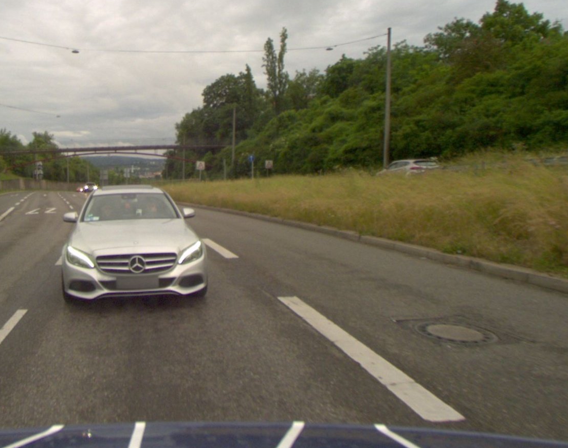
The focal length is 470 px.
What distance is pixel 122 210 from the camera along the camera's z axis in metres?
6.82

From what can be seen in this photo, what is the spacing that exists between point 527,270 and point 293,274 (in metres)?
3.19

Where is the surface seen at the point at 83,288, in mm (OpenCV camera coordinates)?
(-2232, 742, 4907)

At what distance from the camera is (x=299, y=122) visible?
60.9 metres

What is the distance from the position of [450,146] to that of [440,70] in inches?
811

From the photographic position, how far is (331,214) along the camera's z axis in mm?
13776

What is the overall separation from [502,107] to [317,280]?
2938 centimetres

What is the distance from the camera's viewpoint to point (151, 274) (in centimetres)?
514

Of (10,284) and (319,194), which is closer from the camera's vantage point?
(10,284)

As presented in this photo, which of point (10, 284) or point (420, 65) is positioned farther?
point (420, 65)

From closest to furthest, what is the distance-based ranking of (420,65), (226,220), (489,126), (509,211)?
(509,211), (226,220), (489,126), (420,65)

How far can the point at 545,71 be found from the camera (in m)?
33.2

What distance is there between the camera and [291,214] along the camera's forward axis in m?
15.8

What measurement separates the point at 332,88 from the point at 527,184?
224 ft

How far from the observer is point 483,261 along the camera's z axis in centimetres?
859

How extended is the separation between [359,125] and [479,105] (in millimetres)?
12732

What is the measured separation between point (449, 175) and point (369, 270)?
691cm

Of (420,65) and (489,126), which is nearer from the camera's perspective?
(489,126)

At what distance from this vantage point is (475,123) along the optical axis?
34.2 metres

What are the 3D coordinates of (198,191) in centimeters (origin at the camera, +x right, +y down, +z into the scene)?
(-504, -188, 2683)

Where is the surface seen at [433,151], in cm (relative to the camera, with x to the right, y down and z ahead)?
(950, -517, 3655)

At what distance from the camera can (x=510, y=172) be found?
11.4 metres

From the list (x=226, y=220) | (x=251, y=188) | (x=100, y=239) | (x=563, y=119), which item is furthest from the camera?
(x=563, y=119)
